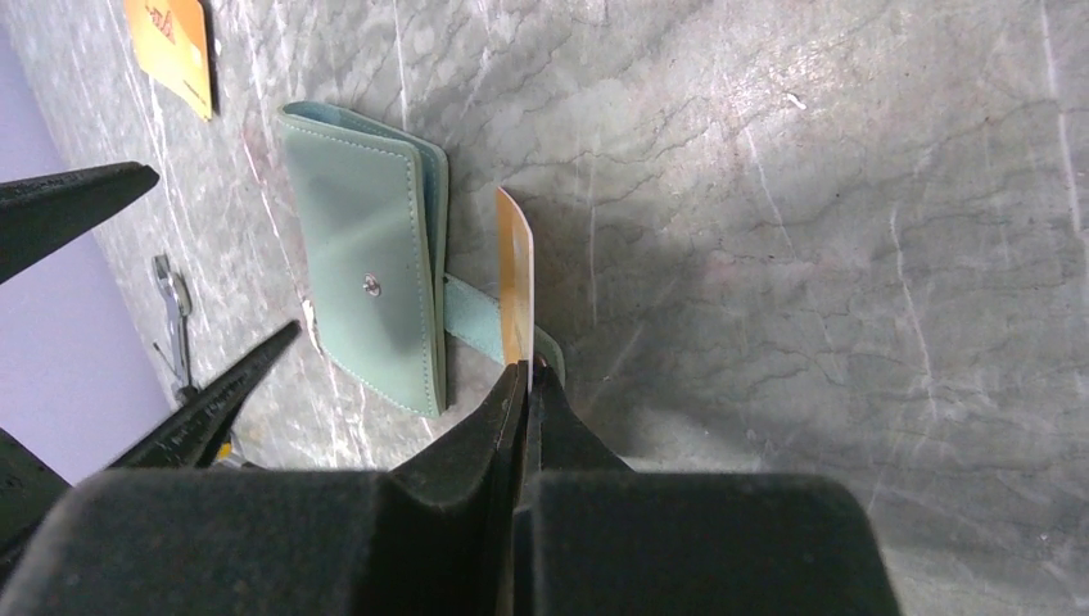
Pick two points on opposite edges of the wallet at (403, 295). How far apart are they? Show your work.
Real span ~ 10.6 cm
Edges: (369, 119), (426, 415)
Apparent span = sqrt((426 - 369)**2 + (415 - 119)**2) = 301 px
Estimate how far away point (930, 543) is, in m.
0.108
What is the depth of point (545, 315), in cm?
16.1
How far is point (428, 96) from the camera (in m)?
0.164
